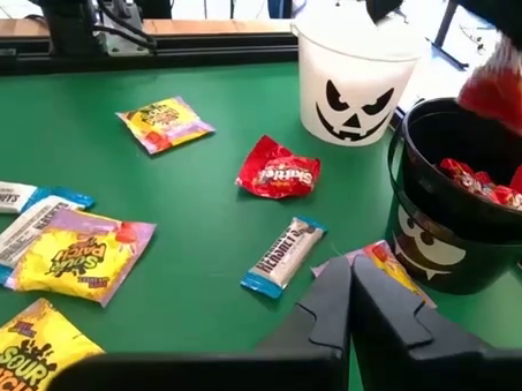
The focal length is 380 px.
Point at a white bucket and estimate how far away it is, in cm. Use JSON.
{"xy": [355, 70], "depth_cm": 37.7}
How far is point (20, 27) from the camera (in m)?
0.511
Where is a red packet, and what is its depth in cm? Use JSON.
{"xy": [279, 174], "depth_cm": 37.7}
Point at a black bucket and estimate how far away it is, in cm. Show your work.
Location: (458, 261)
Opposite edges: (426, 101), (521, 255)
Apparent size = sqrt((521 - 426)^2 + (255 - 101)^2) = 181 px
Actual size: about 14.6 cm
Distance from the camera = focal length * actual size / apparent size = 380 * 14.6 / 181 = 30.7 cm
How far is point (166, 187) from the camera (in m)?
0.361
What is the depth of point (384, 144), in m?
0.469
